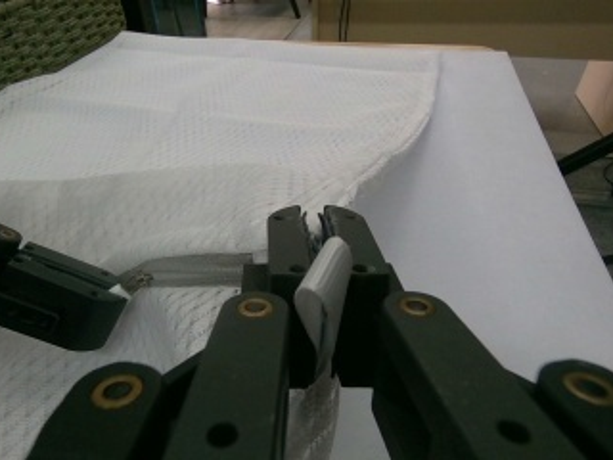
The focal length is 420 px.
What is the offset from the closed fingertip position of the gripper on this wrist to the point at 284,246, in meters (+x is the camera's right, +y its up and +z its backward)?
(-0.009, 0.003, 0.017)

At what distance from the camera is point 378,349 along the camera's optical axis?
8.1 centimetres

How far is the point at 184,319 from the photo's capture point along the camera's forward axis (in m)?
0.180

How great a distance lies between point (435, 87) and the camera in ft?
1.212

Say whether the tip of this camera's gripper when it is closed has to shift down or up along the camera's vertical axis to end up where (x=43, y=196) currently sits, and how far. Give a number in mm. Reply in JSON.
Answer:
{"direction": "up", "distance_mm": 25}

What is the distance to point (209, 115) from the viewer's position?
1.116 feet

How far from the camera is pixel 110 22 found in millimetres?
512

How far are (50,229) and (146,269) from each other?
6.3cm

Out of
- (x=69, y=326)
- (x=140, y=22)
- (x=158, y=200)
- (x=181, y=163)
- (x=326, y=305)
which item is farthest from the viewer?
(x=140, y=22)

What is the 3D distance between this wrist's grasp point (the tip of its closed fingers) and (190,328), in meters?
0.089

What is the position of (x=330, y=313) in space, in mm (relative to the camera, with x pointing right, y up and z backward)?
(4, -16, -80)

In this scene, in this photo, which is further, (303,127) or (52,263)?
(303,127)

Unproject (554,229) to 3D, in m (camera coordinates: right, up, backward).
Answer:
(0.134, 0.000, -0.231)

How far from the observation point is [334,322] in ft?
0.266

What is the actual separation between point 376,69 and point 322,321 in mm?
369

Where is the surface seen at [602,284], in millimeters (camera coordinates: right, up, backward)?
(138, -26, -200)

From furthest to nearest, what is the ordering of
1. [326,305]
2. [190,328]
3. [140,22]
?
1. [140,22]
2. [190,328]
3. [326,305]

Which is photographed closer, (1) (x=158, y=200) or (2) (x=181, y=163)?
(1) (x=158, y=200)

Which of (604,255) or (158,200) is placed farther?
(604,255)

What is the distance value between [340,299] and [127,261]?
0.504 ft

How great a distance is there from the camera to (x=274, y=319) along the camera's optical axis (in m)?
0.070

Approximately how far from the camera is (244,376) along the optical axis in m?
0.057

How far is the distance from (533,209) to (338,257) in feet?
0.659

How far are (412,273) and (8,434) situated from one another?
0.180 metres

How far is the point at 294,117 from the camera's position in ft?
1.092

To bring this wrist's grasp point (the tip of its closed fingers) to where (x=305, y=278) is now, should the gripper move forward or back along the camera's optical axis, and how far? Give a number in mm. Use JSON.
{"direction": "back", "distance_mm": 30}

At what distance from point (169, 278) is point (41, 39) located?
1.217 feet
